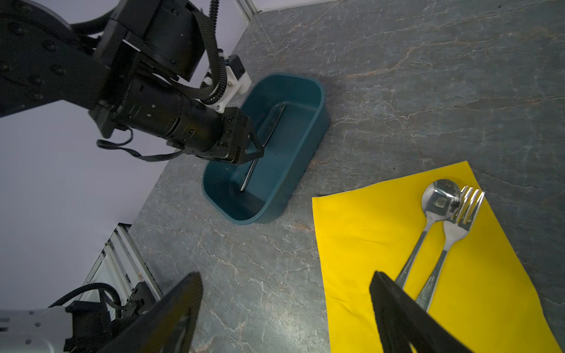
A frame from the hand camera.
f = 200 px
- If the camera were level and pointing due north, would the yellow paper napkin at (x=369, y=222) be toward the east or west?
(A) west (B) east
- (B)
- Quick one, camera's view: which side of the spoon at (x=442, y=194) is closer to the gripper, right or left?
(A) left (B) right
- (A)
- Which side of the yellow paper napkin at (x=369, y=222) do I nudge, right or left, so it ends up closer to the middle of the image?
(A) right (B) left
- (A)
- If the fork at (x=458, y=224) were pushed to the left in the image, would it end up nearer the photo's centre?
(A) no (B) yes
- (B)
- In a list sorted by increasing x-coordinate, would an object exactly at the image centre come before or after the spoon at (x=442, y=194)?
(A) after (B) before
- (B)
- From the camera's view, which way, right or left, would the fork at (x=458, y=224) need to slide to meet the gripper?
(A) left (B) right
- (A)
